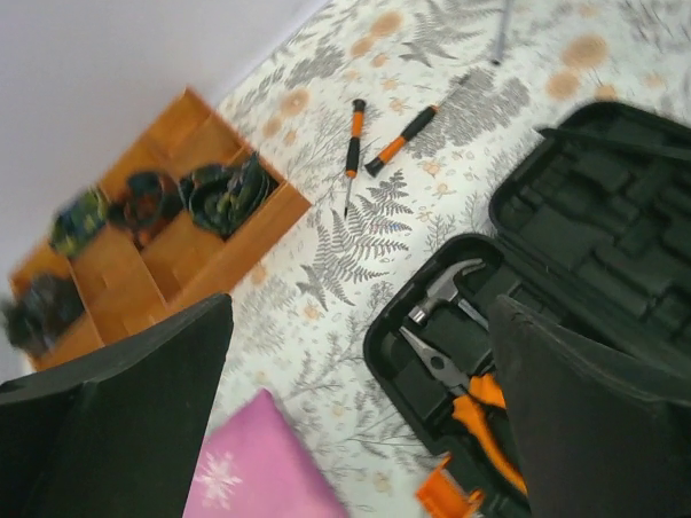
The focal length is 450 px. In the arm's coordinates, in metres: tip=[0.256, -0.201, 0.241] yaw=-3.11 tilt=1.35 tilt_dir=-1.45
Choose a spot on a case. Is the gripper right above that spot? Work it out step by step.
Case: at (612, 243)
Going straight down, the gripper lands at: (460, 392)
Offset right in the picture: about 0.122 m
Offset up in the picture: about 0.100 m
Picture right, in the arm's axes = (cos(yaw), sin(yaw)) = (cos(-3.11), sin(-3.11)) = (-1.000, -0.032)
Picture up, in the arm's axes = (-sin(yaw), cos(yaw)) = (0.032, -1.000)
Move = offset right * picture right + offset up * picture up = 0.122 * (-1.000, -0.032) + 0.100 * (0.032, -1.000) = (-0.119, -0.104) m
New position = tip + move = (0.256, -0.201) + (-0.119, -0.104) = (0.137, -0.305) m
Distance to move = sqrt((-0.119)^2 + (-0.104)^2) = 0.158 m
Lined up (within 0.02 m)? 0.158 >= 0.02, so no
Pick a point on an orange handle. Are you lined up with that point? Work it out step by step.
Orange handle: at (466, 411)
Going straight down, the gripper lands at: (460, 392)
Offset right in the picture: about 0.005 m
Offset up in the picture: about -0.014 m
Picture right, in the arm's axes = (cos(yaw), sin(yaw)) = (cos(-3.11), sin(-3.11)) = (-1.000, -0.032)
Picture up, in the arm's axes = (-sin(yaw), cos(yaw)) = (0.032, -1.000)
Move = offset right * picture right + offset up * picture up = 0.005 * (-1.000, -0.032) + (-0.014) * (0.032, -1.000) = (-0.005, 0.014) m
New position = tip + move = (0.256, -0.201) + (-0.005, 0.014) = (0.251, -0.187) m
Distance to move = sqrt((-0.005)^2 + 0.014^2) = 0.015 m
Lined up (within 0.02 m)? 0.015 < 0.02, so yes
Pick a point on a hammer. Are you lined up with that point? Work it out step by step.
Hammer: at (441, 291)
Going straight down, the gripper lands at: (460, 392)
Offset right in the picture: about -0.008 m
Offset up in the picture: about 0.078 m
Picture right, in the arm's axes = (cos(yaw), sin(yaw)) = (cos(-3.11), sin(-3.11)) = (-1.000, -0.032)
Picture up, in the arm's axes = (-sin(yaw), cos(yaw)) = (0.032, -1.000)
Move = offset right * picture right + offset up * picture up = -0.008 * (-1.000, -0.032) + 0.078 * (0.032, -1.000) = (0.010, -0.078) m
New position = tip + move = (0.256, -0.201) + (0.010, -0.078) = (0.266, -0.279) m
Distance to move = sqrt(0.010^2 + (-0.078)^2) = 0.079 m
Lined up (within 0.02 m)? 0.079 >= 0.02, so no
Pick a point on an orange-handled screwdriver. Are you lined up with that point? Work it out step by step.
Orange-handled screwdriver: at (418, 123)
Going straight down, the gripper lands at: (460, 392)
Offset right in the picture: about -0.020 m
Offset up in the picture: about 0.265 m
Picture right, in the arm's axes = (cos(yaw), sin(yaw)) = (cos(-3.11), sin(-3.11)) = (-1.000, -0.032)
Picture up, in the arm's axes = (-sin(yaw), cos(yaw)) = (0.032, -1.000)
Move = offset right * picture right + offset up * picture up = -0.020 * (-1.000, -0.032) + 0.265 * (0.032, -1.000) = (0.028, -0.264) m
New position = tip + move = (0.256, -0.201) + (0.028, -0.264) = (0.284, -0.465) m
Distance to move = sqrt(0.028^2 + (-0.264)^2) = 0.265 m
Lined up (within 0.02 m)? 0.265 >= 0.02, so no
